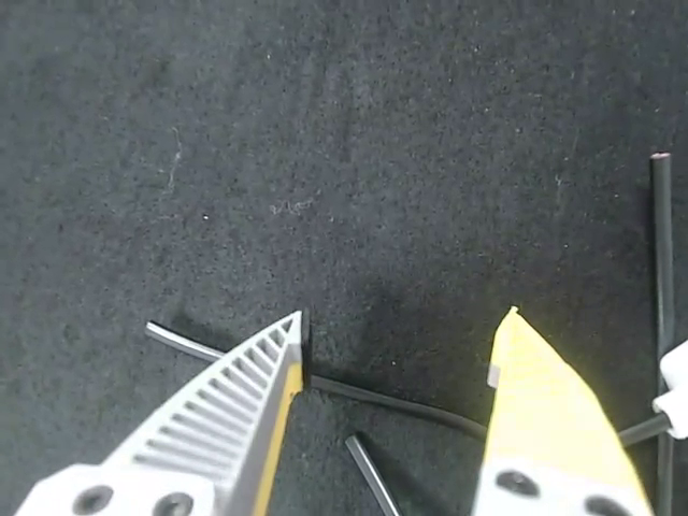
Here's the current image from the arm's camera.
the spot at (123, 263) depth from viewpoint: 15.3 cm
the spot at (563, 397) camera distance: 9.4 cm
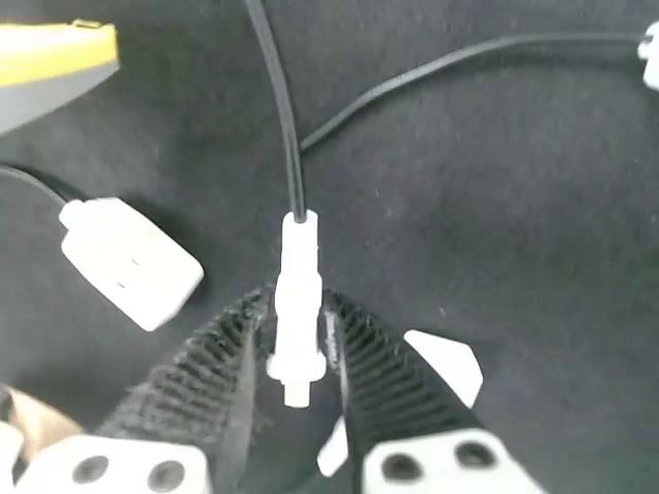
the outlet socket at (128, 263) depth from viewpoint: 18.1 cm
the white plug at (299, 257) camera distance: 12.3 cm
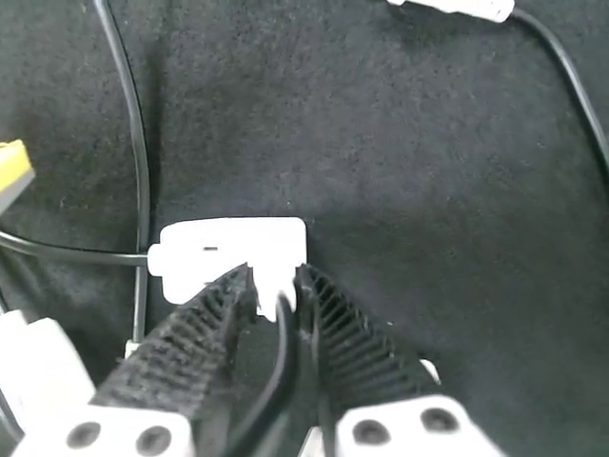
the white plug at (233, 251) depth from viewpoint: 14.2 cm
the spot at (275, 79) camera distance: 15.1 cm
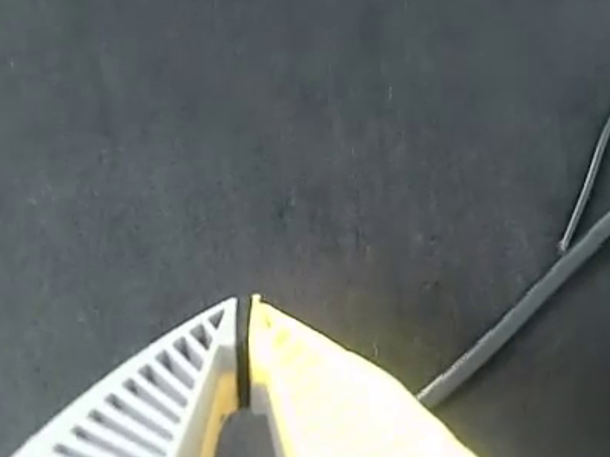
the spot at (554, 128) depth from viewpoint: 19.5 cm
the spot at (244, 262) camera distance: 18.6 cm
